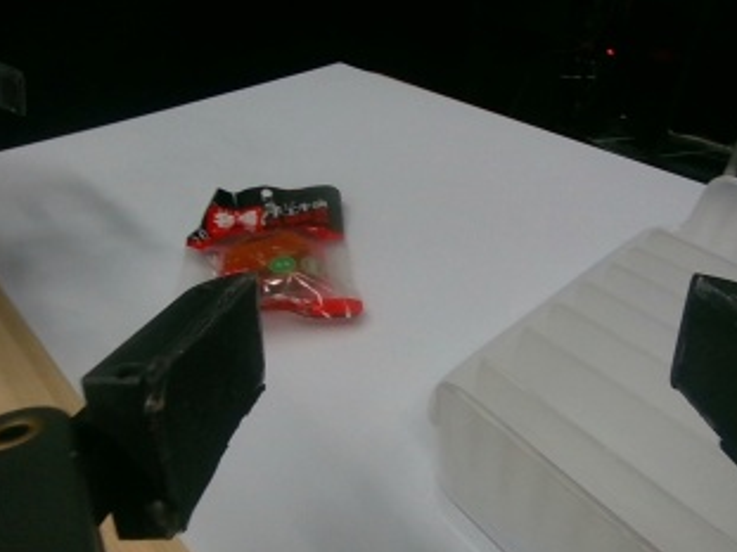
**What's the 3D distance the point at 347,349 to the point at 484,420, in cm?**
15.7 cm.

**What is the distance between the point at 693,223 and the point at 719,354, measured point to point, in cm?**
26.3 cm.

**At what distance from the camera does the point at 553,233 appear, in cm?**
40.1 cm.

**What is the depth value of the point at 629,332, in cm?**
22.6 cm.

